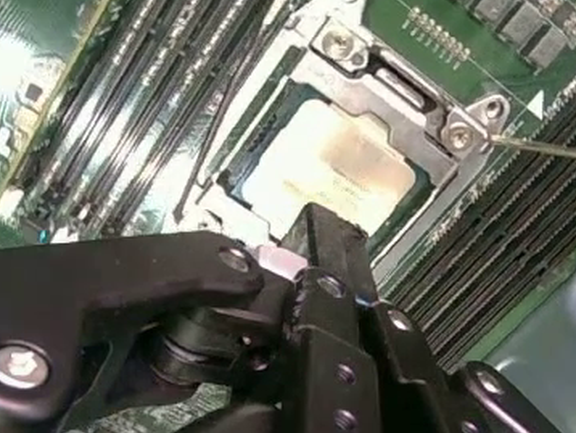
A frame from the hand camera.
| camera range to point <372, 132> | 19.7cm |
| point <571, 235> range from camera | 21.7cm |
| nearer to lens (point <229, 350> / point <432, 119>) | point <229, 350> |
| viewer distance to point <538, 90> | 20.0cm |
